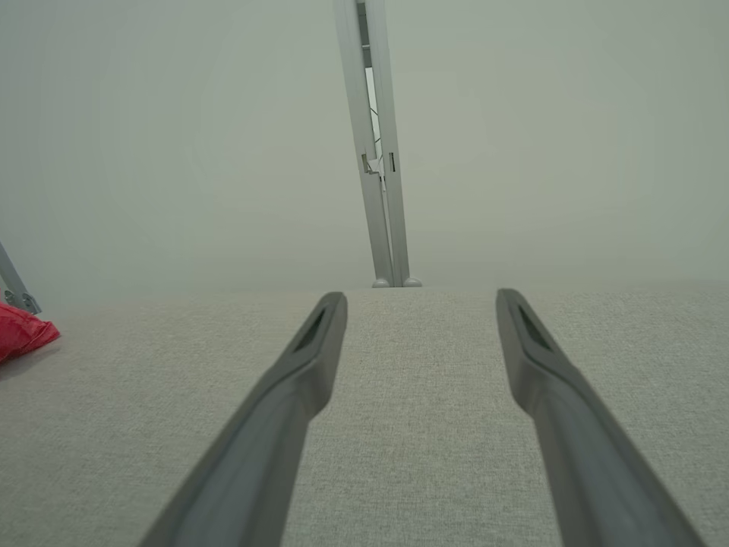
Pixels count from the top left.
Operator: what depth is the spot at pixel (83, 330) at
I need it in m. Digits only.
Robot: 0.505
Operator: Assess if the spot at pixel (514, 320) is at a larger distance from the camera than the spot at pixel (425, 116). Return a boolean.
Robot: false
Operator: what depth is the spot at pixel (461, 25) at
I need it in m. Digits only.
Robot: 0.579
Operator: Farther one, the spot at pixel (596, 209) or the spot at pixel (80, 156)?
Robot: spot at pixel (80, 156)
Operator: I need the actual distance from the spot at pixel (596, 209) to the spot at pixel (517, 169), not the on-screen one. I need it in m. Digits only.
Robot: 0.164
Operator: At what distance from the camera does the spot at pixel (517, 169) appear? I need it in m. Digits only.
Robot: 0.647
